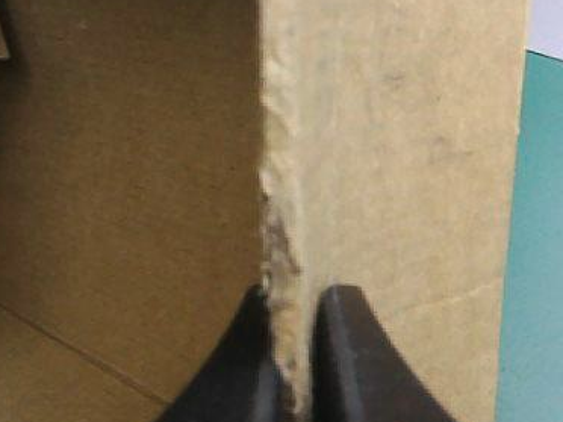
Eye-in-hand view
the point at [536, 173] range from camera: 21.2in.
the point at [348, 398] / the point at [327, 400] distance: 0.4in.
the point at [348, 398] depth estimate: 3.4in.
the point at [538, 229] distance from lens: 20.3in.
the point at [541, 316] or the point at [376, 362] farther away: The point at [541, 316].
